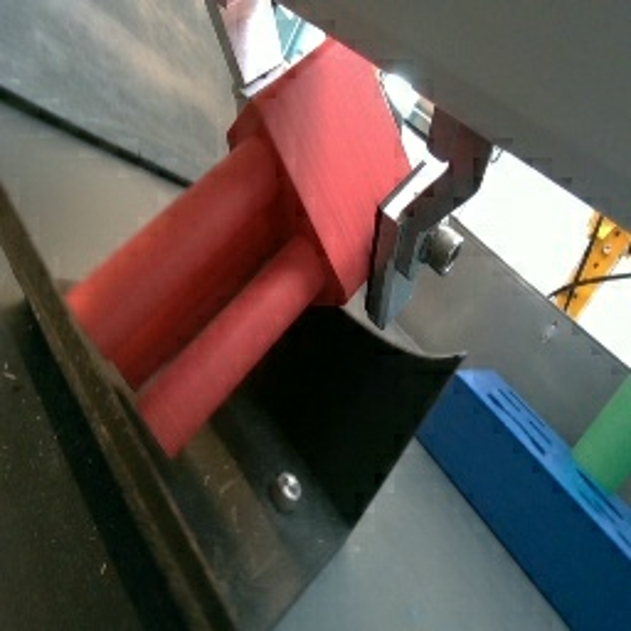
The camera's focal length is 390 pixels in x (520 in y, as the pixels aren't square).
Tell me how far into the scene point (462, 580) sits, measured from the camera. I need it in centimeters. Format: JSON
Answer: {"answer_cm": 19.7}
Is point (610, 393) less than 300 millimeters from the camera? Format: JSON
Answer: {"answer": false}
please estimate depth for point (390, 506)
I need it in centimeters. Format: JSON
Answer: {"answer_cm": 20.3}
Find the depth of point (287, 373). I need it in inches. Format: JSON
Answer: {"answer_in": 6.6}
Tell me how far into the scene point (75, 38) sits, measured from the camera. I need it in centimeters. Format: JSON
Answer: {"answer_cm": 27.2}
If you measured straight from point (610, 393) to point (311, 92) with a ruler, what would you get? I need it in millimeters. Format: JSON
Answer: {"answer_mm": 530}
